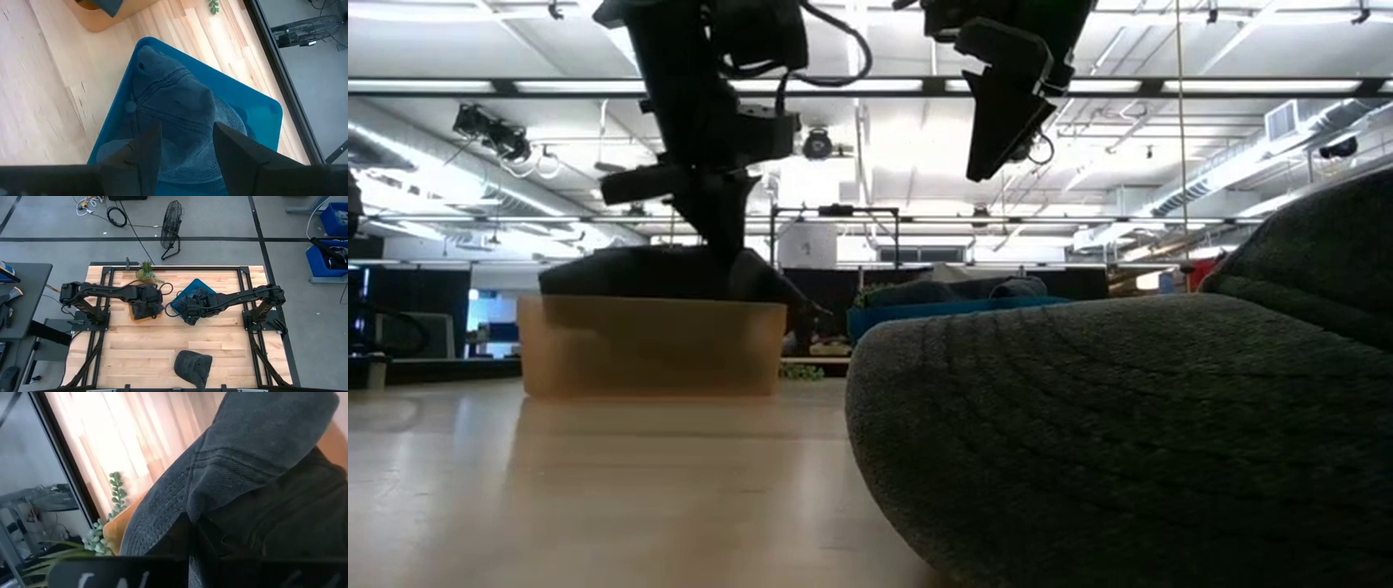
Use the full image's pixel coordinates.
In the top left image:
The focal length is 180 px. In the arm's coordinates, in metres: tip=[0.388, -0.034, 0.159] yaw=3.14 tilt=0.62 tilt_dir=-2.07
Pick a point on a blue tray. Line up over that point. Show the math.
Blue tray: at (267, 109)
Going straight down, the gripper lands at: (143, 129)
Gap right in the picture ≈ 0.202 m
Gap up in the picture ≈ 0.035 m
Picture right, in the arm's axes = (cos(yaw), sin(yaw)) = (cos(3.14), sin(3.14)) = (-1.000, 0.002)
Picture up, in the arm's axes = (-sin(yaw), cos(yaw)) = (-0.002, -1.000)
Move = gap right × picture right + gap up × picture up = 0.202 × (-1.000, 0.002) + 0.035 × (-0.002, -1.000) = (-0.202, -0.035) m
New position = tip + move = (0.388, -0.034) + (-0.202, -0.035) = (0.186, -0.069) m
Length of the move = √((-0.202)² + (-0.035)²) = 0.205 m
Lined up already (within 0.02 m)? 0.205 ≥ 0.02, so no
